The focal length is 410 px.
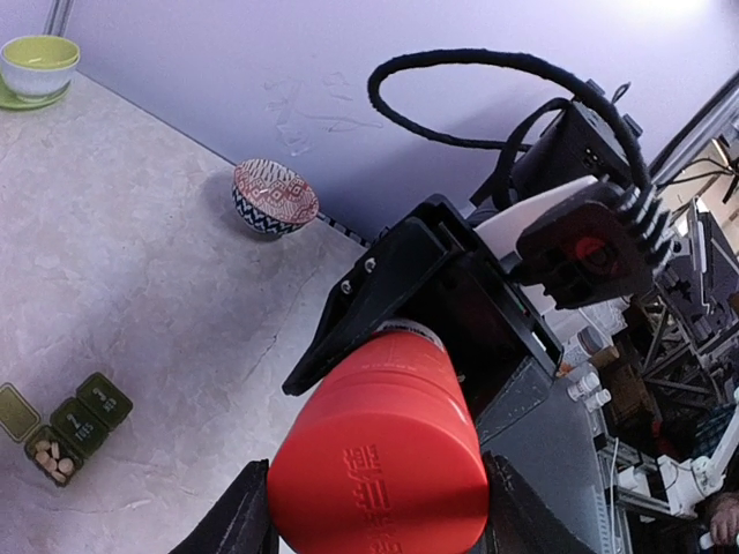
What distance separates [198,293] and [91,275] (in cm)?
11.1

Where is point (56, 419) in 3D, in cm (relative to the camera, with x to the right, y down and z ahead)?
(-21.6, 9.8, 21.0)

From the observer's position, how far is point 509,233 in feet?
0.552

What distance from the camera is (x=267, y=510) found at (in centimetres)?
8.4

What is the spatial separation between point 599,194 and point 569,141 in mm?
104

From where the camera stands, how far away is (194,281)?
1.290ft

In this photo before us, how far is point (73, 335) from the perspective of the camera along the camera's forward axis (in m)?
0.276

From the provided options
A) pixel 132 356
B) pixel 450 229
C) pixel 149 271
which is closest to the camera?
pixel 450 229

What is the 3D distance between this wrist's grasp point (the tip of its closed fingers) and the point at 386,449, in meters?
0.023

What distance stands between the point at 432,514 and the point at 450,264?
10.5cm

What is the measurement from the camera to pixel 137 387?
0.946 feet

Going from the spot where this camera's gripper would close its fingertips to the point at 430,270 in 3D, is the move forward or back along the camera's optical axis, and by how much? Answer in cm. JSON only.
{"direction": "forward", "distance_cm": 6.0}

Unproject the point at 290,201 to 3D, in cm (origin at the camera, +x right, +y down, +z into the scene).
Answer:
(-10.5, -9.9, 51.9)

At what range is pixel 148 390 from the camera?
0.293 metres

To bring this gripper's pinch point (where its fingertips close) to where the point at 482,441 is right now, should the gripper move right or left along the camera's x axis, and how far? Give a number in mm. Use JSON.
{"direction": "right", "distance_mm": 41}

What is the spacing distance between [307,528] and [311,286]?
1.377 feet

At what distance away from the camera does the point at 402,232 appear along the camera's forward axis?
157 millimetres

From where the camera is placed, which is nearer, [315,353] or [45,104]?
[315,353]

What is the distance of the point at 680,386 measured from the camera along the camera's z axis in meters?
2.569

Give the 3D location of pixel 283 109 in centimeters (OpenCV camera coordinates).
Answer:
(-13.6, -26.2, 58.8)

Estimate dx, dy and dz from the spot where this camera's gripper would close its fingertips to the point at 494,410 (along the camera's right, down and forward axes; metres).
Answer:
(0.046, 0.000, 0.053)

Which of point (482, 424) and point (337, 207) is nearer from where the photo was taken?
point (482, 424)

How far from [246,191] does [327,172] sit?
0.199 meters

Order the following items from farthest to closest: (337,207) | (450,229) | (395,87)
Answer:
(337,207) > (395,87) > (450,229)

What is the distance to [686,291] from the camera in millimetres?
3279

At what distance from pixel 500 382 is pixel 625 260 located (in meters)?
0.073

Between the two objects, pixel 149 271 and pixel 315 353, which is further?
pixel 149 271
